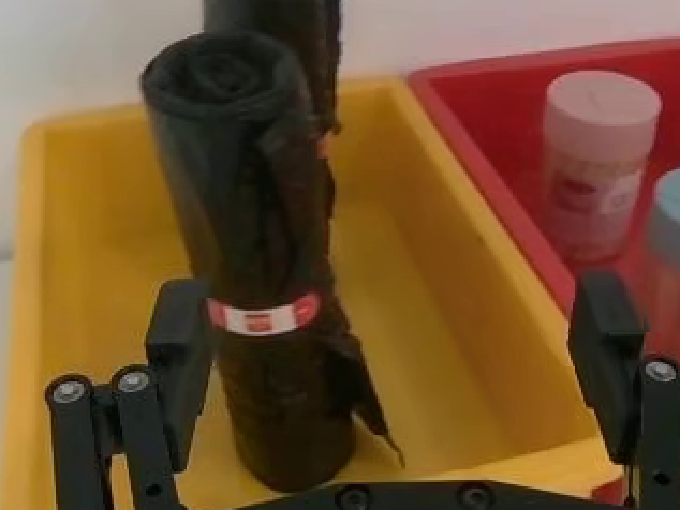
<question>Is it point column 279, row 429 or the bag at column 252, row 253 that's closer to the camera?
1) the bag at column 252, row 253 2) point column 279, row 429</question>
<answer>1) the bag at column 252, row 253</answer>
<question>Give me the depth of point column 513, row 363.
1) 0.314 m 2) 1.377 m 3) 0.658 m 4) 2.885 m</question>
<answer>1) 0.314 m</answer>
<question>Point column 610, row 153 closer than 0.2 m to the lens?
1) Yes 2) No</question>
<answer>2) No</answer>
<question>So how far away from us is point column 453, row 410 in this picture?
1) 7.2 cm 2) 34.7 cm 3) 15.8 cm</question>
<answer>2) 34.7 cm</answer>
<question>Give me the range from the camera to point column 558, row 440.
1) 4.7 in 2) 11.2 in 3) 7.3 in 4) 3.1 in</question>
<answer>2) 11.2 in</answer>
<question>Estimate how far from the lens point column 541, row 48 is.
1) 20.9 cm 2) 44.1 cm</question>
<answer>2) 44.1 cm</answer>
